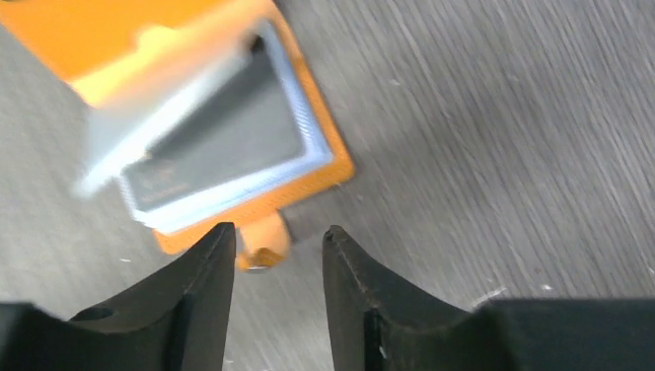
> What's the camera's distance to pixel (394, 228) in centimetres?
20.6
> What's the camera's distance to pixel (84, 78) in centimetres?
18.5
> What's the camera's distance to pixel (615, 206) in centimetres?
19.5
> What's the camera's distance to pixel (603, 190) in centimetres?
19.4
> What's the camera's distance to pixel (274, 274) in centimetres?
21.5
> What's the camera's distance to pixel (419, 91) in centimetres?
19.4
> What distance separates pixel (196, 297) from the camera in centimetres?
8.3
